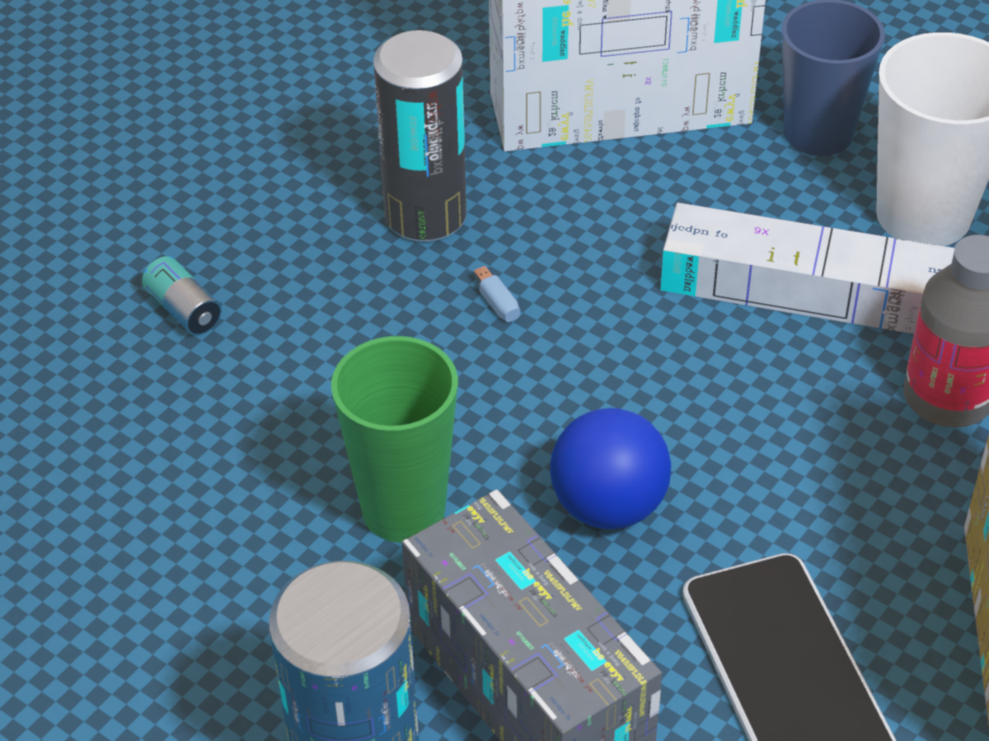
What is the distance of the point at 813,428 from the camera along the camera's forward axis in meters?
1.164

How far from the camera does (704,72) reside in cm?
130.7

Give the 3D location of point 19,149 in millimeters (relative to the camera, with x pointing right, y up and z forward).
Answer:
(-320, 149, 1338)

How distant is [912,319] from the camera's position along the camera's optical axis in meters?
1.204

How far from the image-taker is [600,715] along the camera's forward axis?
0.950 meters

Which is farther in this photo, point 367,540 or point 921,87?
point 921,87

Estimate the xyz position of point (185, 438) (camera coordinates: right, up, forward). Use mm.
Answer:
(-181, -40, 1164)

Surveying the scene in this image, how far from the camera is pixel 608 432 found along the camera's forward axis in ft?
3.528

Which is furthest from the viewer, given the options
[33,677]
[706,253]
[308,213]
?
[308,213]

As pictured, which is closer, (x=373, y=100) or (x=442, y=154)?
(x=442, y=154)

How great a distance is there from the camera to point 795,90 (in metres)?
1.289

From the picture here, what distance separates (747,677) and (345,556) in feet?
0.760

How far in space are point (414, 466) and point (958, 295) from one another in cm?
31.7

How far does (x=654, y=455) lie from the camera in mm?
1078

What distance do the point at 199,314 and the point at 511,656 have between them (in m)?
0.351

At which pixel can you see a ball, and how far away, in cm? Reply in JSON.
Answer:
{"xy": [610, 468], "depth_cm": 106.8}

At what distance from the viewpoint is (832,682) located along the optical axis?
1036mm

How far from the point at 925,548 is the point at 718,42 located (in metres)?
0.375

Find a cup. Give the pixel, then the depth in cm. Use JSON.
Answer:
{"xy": [397, 454], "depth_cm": 104.2}
